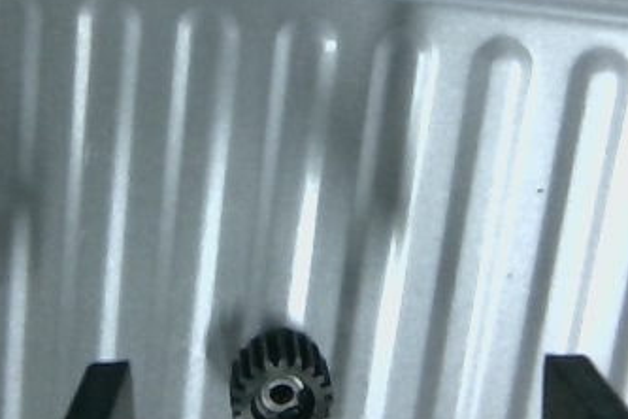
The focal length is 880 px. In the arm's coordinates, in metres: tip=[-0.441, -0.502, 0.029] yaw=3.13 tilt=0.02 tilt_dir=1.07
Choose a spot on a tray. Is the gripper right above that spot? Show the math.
Tray: pixel (604, 23)
Spot straight below the gripper: (325, 321)
Error right in the picture ≈ 0.057 m
Error up in the picture ≈ 0.065 m
Picture right, in the arm's axes = (cos(yaw), sin(yaw)) = (cos(3.13), sin(3.13)) = (-1.000, 0.012)
Picture up, in the arm's axes = (-sin(yaw), cos(yaw)) = (-0.012, -1.000)
Move = error right × picture right + error up × picture up = 0.057 × (-1.000, 0.012) + 0.065 × (-0.012, -1.000) = (-0.058, -0.064) m
Target = tip + move = (-0.441, -0.502) + (-0.058, -0.064) = (-0.499, -0.566) m
Length of the move = √((-0.058)² + (-0.064)²) = 0.086 m
Lined up (within 0.02 m)? 0.086 ≥ 0.02, so no
